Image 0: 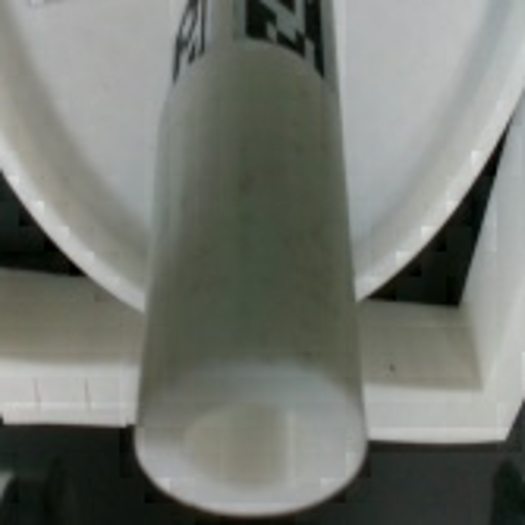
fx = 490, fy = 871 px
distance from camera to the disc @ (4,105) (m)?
0.170
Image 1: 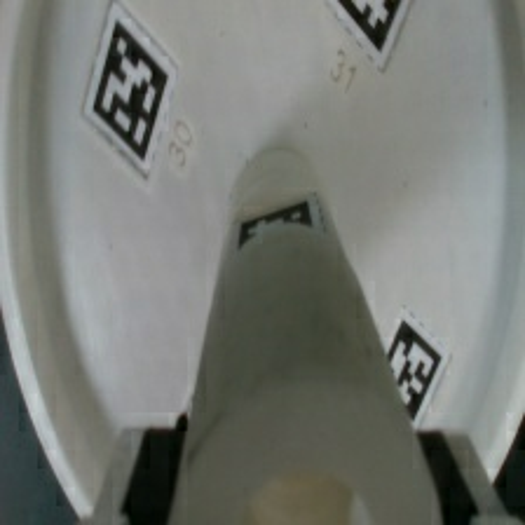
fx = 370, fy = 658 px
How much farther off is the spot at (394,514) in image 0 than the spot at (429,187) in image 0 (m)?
0.095
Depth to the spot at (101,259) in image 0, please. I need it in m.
0.193
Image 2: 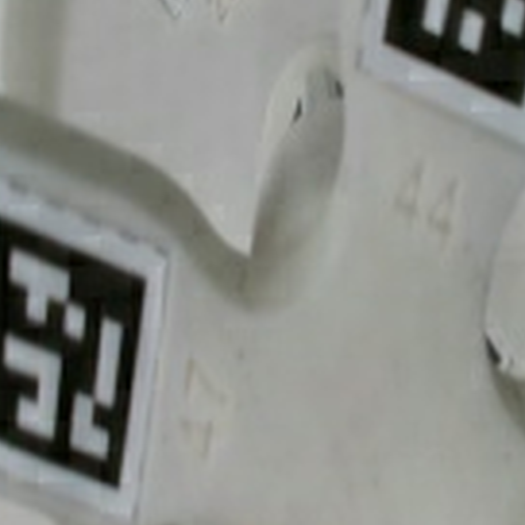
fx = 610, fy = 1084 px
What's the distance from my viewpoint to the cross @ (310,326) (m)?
0.088
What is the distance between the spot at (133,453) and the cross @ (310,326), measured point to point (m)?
0.028
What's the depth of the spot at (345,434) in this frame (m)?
0.090
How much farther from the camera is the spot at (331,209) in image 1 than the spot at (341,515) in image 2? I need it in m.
0.048
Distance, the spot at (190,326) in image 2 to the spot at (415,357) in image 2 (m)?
0.032
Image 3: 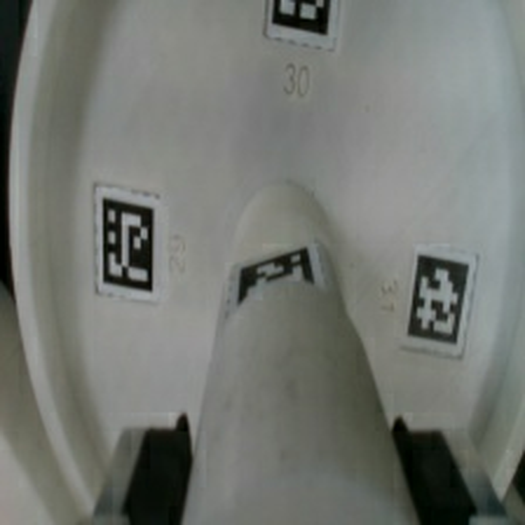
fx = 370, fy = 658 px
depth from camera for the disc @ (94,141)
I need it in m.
0.140
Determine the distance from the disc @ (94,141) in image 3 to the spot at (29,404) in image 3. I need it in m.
0.067
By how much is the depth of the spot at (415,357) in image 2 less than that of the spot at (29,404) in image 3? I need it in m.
0.063
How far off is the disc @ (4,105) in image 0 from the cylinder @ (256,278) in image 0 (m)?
0.130
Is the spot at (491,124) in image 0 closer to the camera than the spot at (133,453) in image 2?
no
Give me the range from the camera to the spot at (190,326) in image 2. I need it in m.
0.086
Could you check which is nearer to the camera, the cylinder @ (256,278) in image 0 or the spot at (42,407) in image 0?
cylinder @ (256,278) in image 0
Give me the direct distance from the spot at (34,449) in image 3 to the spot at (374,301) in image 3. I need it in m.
0.139
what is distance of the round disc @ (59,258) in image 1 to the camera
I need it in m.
0.141
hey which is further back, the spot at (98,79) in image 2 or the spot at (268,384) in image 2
spot at (98,79) in image 2
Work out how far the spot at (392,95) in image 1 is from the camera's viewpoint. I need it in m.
0.134
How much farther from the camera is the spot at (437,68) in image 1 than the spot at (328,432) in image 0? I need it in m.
0.046
